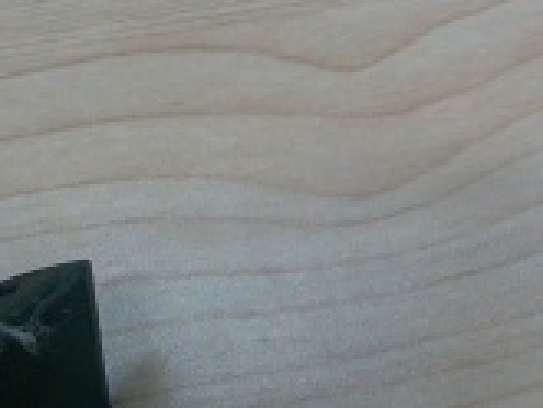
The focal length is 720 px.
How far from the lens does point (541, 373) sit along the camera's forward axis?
93mm

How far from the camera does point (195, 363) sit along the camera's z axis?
0.331 feet

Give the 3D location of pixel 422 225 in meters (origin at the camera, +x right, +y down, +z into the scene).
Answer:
(0.023, 0.003, 0.107)

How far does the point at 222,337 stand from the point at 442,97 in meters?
0.054

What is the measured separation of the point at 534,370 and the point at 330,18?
7.1 cm

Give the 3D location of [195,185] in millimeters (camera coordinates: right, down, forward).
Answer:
(-11, -3, 116)

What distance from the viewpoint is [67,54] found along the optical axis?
13.2cm

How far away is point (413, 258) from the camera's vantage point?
10.4 cm

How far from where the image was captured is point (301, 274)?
0.105 m

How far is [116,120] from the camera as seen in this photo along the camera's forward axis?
0.407 ft

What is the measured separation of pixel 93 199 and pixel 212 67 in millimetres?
30

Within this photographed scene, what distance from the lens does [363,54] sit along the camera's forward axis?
12.5 cm

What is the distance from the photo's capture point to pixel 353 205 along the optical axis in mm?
110

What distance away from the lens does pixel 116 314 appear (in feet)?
0.349

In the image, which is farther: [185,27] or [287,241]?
[185,27]

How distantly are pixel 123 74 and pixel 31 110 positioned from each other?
1.6 centimetres

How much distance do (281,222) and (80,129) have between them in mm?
38

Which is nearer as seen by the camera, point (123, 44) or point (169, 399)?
point (169, 399)

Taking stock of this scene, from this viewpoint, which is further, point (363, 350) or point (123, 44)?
point (123, 44)

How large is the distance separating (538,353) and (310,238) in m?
0.037

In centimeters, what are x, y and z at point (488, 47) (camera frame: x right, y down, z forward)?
(3.8, -2.7, 12.3)
